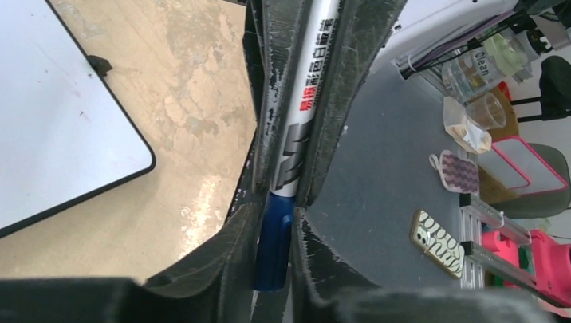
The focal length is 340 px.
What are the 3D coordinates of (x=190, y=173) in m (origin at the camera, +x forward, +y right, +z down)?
(0.440, -0.122, 0.015)

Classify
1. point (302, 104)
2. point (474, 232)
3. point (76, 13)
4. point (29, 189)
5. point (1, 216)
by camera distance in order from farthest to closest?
point (474, 232) > point (76, 13) > point (29, 189) > point (1, 216) > point (302, 104)

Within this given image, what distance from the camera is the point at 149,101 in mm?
438

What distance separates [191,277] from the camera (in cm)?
7.6

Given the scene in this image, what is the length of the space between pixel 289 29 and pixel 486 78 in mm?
891

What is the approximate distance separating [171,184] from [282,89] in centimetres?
34.8

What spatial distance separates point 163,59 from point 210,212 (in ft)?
0.716

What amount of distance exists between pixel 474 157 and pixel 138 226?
2.622ft

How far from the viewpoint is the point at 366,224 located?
0.578m

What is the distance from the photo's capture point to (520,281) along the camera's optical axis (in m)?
0.777

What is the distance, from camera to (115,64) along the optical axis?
0.428 m

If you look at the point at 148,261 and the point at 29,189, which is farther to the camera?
the point at 148,261

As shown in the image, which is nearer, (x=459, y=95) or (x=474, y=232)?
(x=474, y=232)

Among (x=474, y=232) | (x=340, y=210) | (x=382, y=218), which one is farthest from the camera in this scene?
(x=474, y=232)

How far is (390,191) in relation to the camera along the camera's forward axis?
0.637 meters

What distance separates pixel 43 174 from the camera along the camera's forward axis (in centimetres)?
26.5

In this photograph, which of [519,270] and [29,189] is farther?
[519,270]

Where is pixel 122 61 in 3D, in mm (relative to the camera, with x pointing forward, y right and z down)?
(434, -207, -127)

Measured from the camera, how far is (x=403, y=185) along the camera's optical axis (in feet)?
2.188

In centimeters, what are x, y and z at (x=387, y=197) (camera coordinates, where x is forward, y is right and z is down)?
(62.9, 18.9, 6.6)

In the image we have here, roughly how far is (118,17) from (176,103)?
5.27 inches

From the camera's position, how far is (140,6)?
0.471m

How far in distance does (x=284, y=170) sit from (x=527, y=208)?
135.2 cm
